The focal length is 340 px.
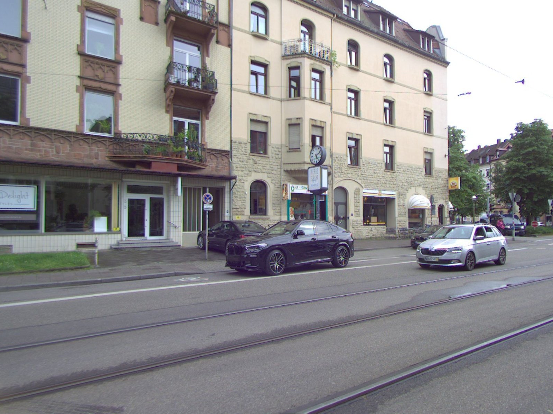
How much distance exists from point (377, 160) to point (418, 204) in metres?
4.88

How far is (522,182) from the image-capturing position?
1535 inches

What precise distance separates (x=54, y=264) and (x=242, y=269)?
17.9ft

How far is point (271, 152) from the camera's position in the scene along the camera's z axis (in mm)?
20693

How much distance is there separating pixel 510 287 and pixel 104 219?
1820 centimetres

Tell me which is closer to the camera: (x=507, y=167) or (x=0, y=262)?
(x=0, y=262)

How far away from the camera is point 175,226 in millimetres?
17643

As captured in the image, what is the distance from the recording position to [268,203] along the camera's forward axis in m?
20.5

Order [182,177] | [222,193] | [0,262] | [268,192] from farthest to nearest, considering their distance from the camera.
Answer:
1. [268,192]
2. [222,193]
3. [182,177]
4. [0,262]

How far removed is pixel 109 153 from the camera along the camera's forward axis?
16.0 metres

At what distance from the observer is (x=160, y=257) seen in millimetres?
12941

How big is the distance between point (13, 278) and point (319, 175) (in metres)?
12.2

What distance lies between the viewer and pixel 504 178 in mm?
42902

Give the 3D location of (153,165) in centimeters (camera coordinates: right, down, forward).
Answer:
(-575, -188, 1633)

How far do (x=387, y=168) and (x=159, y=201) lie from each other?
1671 cm

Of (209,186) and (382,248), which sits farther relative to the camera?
(209,186)

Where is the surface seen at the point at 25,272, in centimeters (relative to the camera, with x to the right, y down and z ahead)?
(-683, 173, 960)

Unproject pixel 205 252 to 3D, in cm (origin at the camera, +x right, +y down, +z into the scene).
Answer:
(-299, 185, 1452)

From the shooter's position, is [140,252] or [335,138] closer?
[140,252]

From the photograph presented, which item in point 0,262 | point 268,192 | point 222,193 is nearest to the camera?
point 0,262

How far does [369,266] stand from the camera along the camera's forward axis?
11.2 metres

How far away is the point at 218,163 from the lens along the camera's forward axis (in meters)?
19.0

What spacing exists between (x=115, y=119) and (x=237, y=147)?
6.22 metres
